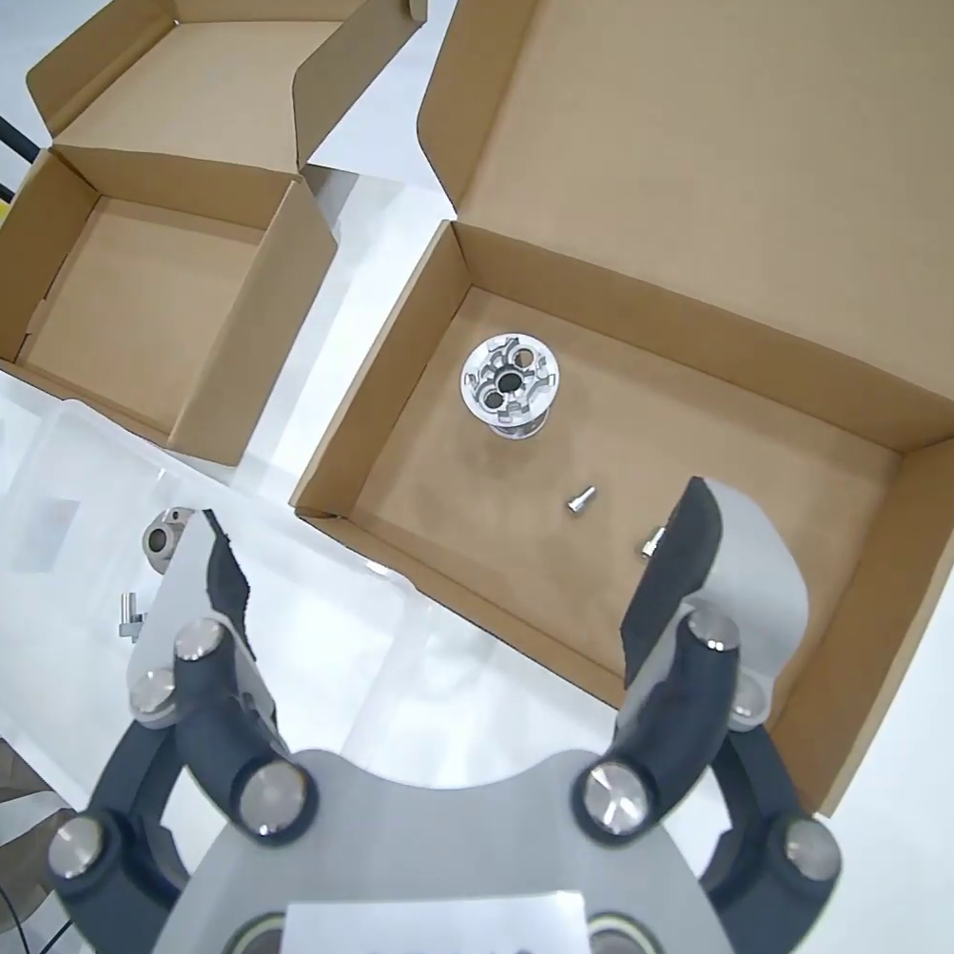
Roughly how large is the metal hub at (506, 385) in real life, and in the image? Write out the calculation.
True size: about 6.0 cm
Opposite edges: (490, 427), (527, 335)
Size in the image = sqrt((527 - 490)^2 + (427 - 335)^2) = 99 px
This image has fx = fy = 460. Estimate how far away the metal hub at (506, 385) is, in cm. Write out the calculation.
Distance from the camera = focal length * true size / size in the image = 460 * 6.0 / 99 = 27.9 cm
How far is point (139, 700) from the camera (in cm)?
7.4
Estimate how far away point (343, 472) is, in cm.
30.9
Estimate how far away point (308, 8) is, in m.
0.41
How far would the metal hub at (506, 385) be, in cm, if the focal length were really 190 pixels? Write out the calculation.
Distance from the camera = focal length * true size / size in the image = 190 * 6.0 / 99 = 11.5 cm
